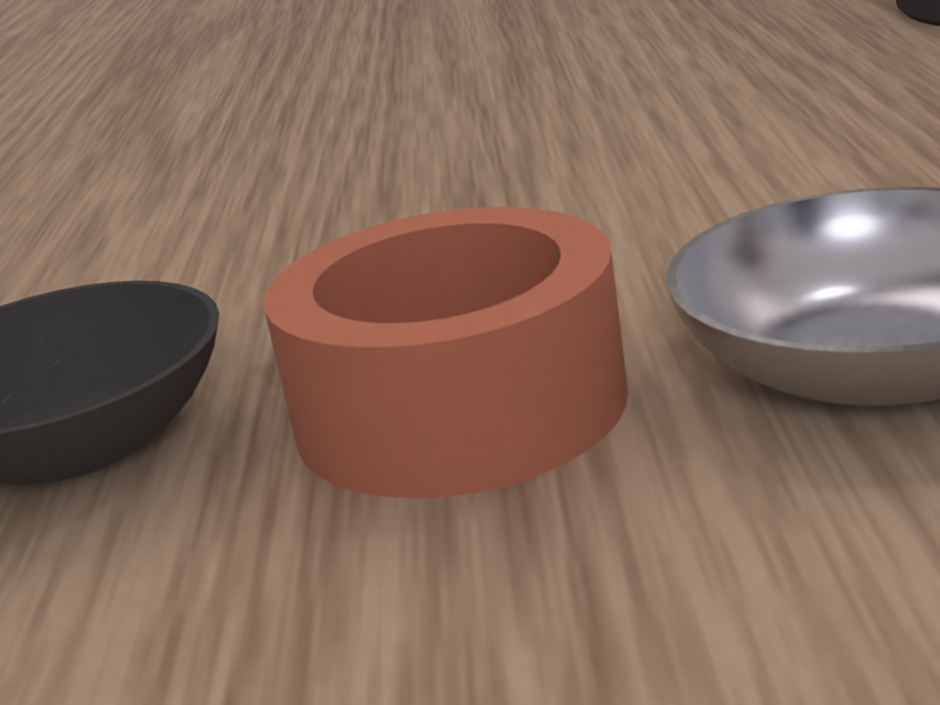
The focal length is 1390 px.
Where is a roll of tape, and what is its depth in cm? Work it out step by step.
Location: (453, 373)
Edges: (281, 379), (620, 327)
Size in pixels = sqrt((620 - 281)**2 + (379 - 327)**2) = 343 px
True size ~ 10.1 cm
Depth = focal length * true size / size in pixels = 1390 * 10.1 / 343 = 40.9 cm
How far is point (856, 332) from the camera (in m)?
0.439
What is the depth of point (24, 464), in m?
0.410
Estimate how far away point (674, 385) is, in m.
0.435
